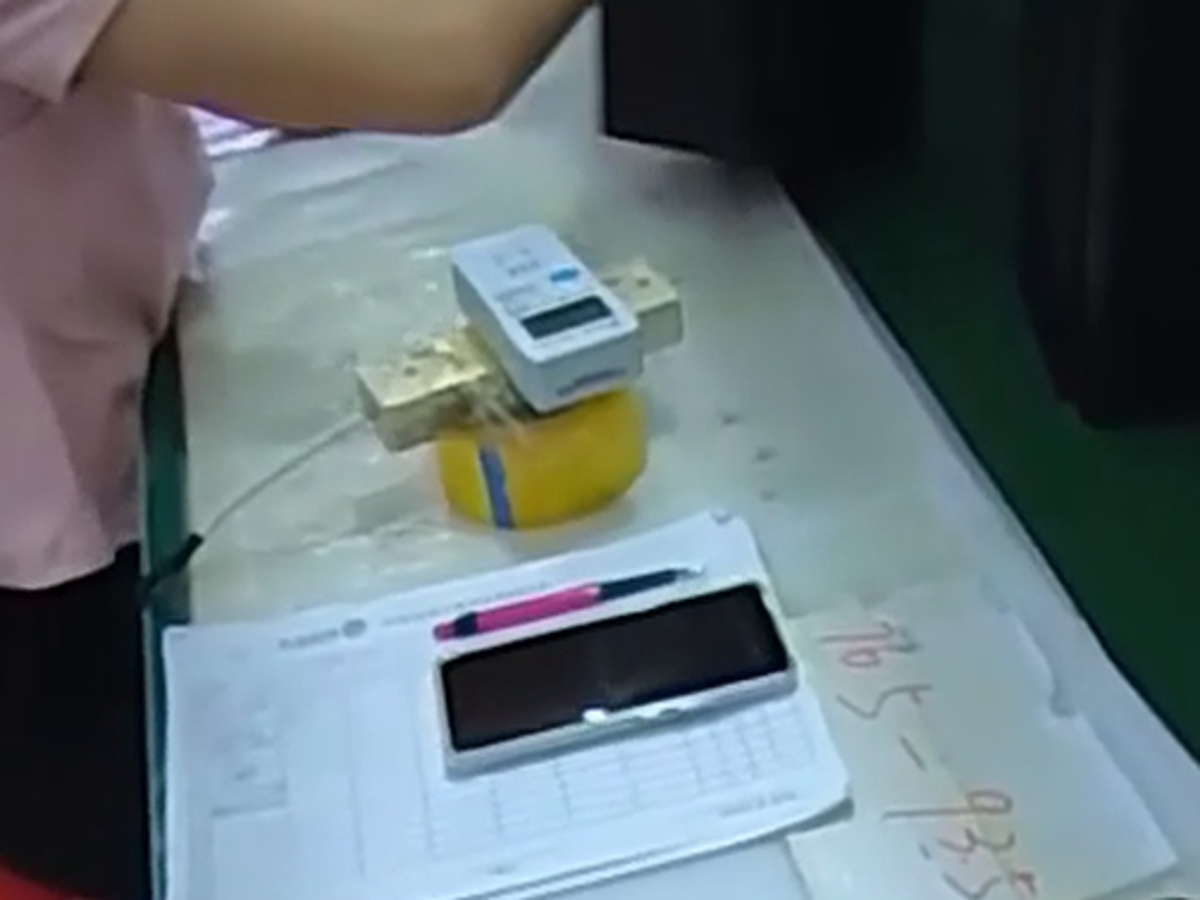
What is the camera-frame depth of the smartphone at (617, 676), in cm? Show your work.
Edge pixels: (441, 719), (782, 633)
Actual size parallel to the image plane ≈ 16.5 cm
Size in pixels = √((782 − 441)² + (719 − 633)²) = 352 px
Focal length ≈ 1860 px
Distance = focal length × actual size ÷ size in pixels = 1860 × 16.5 ÷ 352 = 87.2 cm
